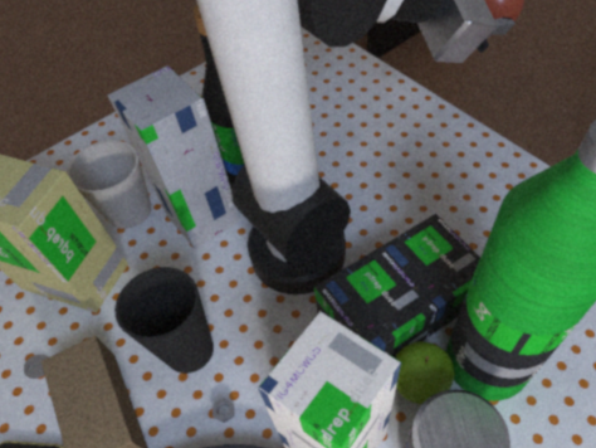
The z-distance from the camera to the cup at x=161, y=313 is 52.9 cm.
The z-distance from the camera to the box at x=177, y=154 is 52.4 cm.
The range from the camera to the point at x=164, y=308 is 52.7 cm.
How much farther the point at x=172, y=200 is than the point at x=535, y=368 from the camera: 13.5 cm.
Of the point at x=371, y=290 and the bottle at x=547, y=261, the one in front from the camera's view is the bottle at x=547, y=261.
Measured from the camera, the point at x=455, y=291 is 49.4 cm away.
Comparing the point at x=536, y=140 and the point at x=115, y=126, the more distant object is the point at x=536, y=140.
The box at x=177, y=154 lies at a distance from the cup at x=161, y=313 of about 15.9 cm.
